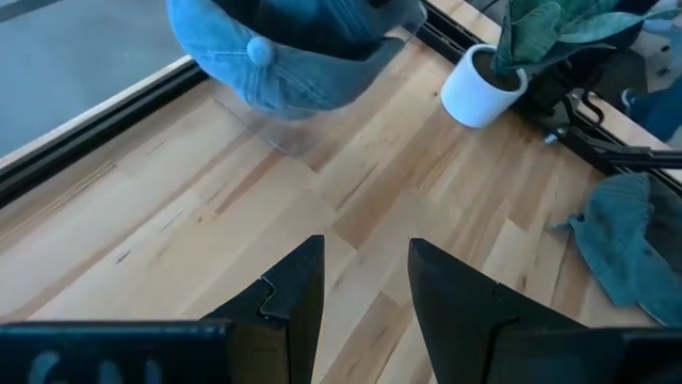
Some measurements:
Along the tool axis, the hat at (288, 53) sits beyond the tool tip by 6 in.
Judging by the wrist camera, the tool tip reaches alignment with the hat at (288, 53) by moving up.
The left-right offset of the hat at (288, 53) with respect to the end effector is 2 in left.
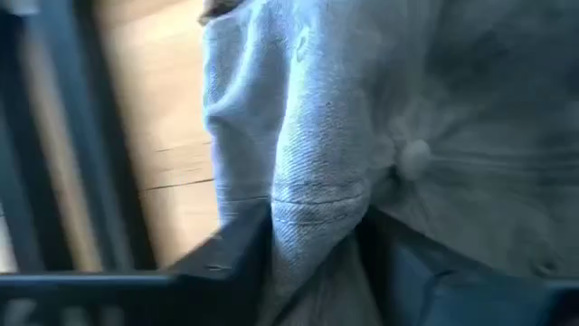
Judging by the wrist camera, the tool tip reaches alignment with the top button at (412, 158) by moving up.
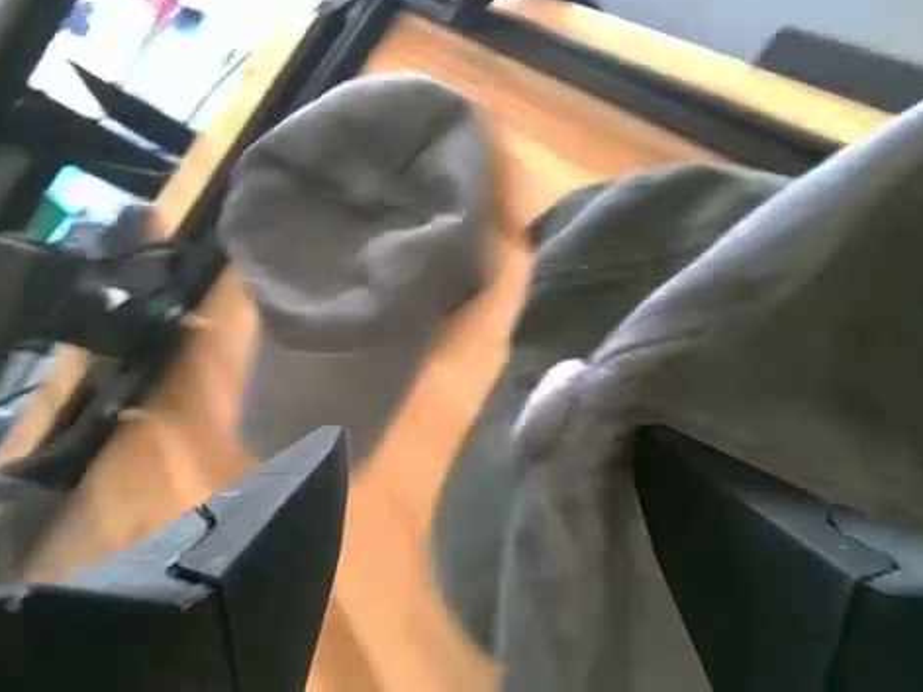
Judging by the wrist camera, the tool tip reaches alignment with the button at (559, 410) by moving up.
